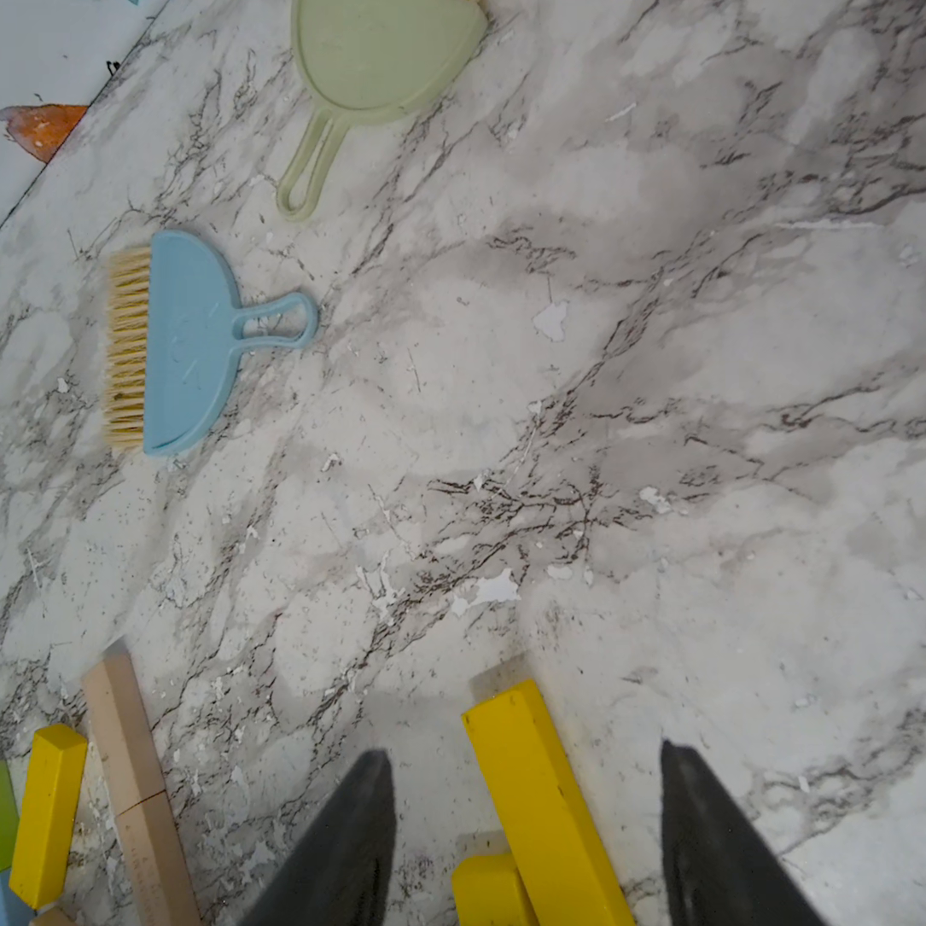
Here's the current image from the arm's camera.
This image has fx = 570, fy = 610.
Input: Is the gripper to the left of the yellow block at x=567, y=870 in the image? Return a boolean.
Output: true
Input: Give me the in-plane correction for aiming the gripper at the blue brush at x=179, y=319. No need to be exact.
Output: left: 8 inches, up: 0 inches
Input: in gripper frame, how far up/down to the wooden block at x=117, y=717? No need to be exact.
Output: down: 7 inches
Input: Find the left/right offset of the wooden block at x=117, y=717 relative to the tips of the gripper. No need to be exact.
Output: left: 9 inches
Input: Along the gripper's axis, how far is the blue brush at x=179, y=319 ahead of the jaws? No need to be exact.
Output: 10 inches
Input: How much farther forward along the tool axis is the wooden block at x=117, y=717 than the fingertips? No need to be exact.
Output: 6 inches
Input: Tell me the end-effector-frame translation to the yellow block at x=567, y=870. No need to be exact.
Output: right: 1 inch, down: 5 inches, forward: 2 inches
